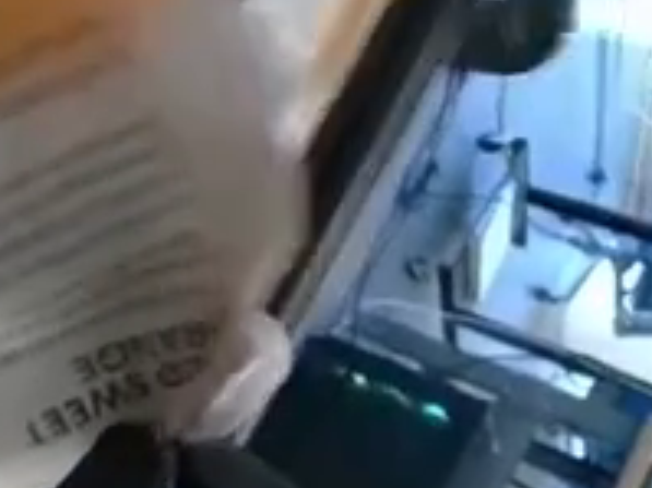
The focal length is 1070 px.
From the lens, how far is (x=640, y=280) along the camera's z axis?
397.0 centimetres

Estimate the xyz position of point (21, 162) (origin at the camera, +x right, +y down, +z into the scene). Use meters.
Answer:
(-0.028, -0.008, 0.095)

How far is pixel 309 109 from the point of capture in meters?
0.331

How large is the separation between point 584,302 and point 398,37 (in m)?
3.757

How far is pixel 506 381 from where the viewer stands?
310.2cm

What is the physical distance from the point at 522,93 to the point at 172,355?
3.712 metres

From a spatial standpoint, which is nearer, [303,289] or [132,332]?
[132,332]

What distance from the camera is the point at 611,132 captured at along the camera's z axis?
4.755m

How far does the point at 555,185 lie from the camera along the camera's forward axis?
4.352m

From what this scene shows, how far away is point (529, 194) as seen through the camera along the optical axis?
388.3 cm

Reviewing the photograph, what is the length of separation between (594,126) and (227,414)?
4579 mm

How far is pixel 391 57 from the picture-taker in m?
0.350

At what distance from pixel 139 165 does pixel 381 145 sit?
10.03 inches

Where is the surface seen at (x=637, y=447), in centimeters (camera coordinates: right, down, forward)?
(76.0, 51.9, 291.8)

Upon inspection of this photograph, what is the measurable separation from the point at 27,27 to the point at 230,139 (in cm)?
2.1

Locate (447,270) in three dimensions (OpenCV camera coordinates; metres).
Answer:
(0.363, 0.087, 3.577)

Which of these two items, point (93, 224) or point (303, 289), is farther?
point (303, 289)

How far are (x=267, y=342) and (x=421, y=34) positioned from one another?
0.260 metres

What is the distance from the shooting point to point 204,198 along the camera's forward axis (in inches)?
3.93

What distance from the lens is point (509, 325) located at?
394.0 cm
